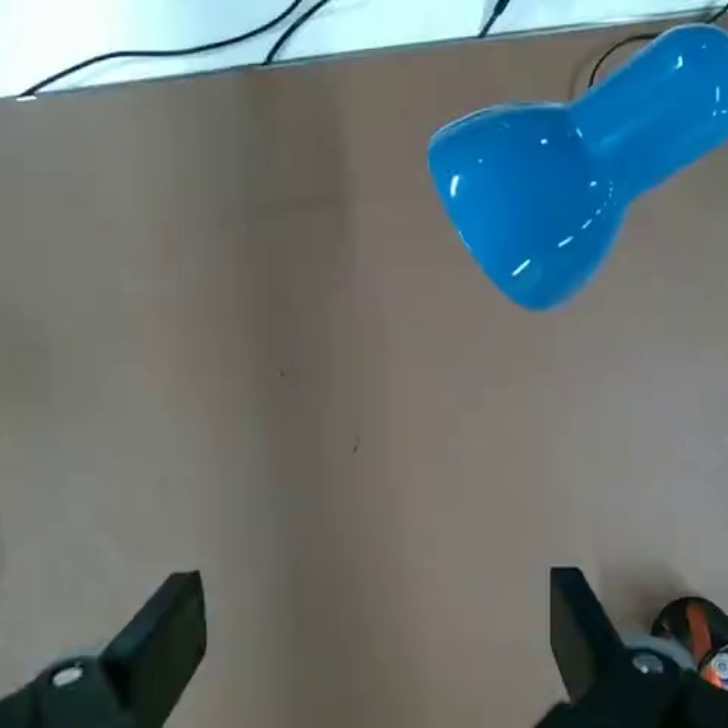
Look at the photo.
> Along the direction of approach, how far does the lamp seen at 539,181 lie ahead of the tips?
Around 12.2 cm.
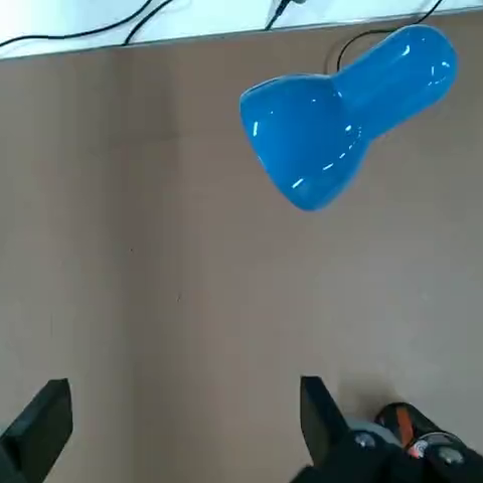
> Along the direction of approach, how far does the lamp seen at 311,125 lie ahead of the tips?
Around 12.4 cm.
